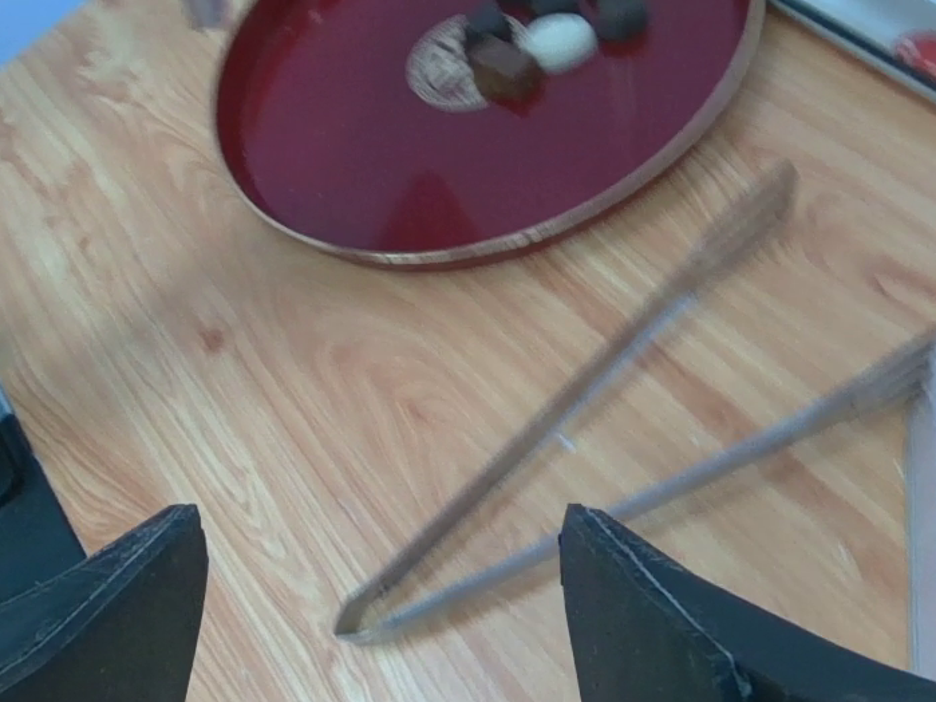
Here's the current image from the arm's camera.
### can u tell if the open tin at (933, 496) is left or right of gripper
Right.

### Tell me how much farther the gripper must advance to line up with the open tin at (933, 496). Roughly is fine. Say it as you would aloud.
Eighty-six millimetres.

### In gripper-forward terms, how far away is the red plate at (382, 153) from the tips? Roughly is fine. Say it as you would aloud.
Three hundred forty-three millimetres.

